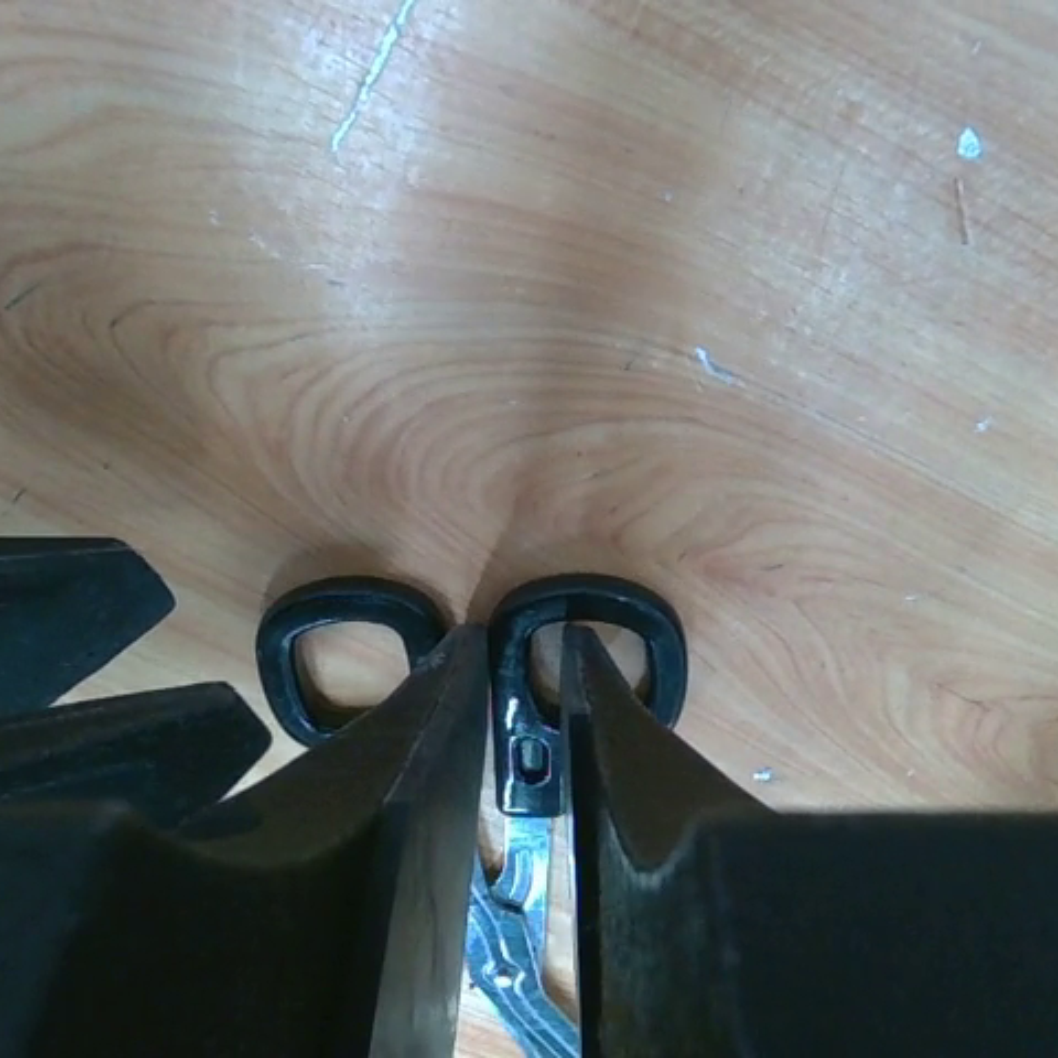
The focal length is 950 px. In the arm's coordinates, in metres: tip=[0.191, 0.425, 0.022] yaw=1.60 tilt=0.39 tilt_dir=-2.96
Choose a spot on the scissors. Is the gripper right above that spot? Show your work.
Scissors: at (578, 596)
Spot straight below the gripper: (522, 647)
Offset right in the image ~ 0.009 m
Offset up in the image ~ 0.010 m
Image right, in the arm's axes = (cos(yaw), sin(yaw)) = (cos(1.60), sin(1.60)) = (-0.029, 1.000)
Image up, in the arm's axes = (-sin(yaw), cos(yaw)) = (-1.000, -0.029)
Move = offset right * image right + offset up * image up = 0.009 * (-0.029, 1.000) + 0.010 * (-1.000, -0.029) = (-0.010, 0.009) m
Target = tip + move = (0.191, 0.425) + (-0.010, 0.009) = (0.181, 0.434) m
Distance to move = sqrt((-0.010)**2 + 0.009**2) = 0.013 m
Lined up (within 0.02 m)? 0.013 < 0.02, so yes
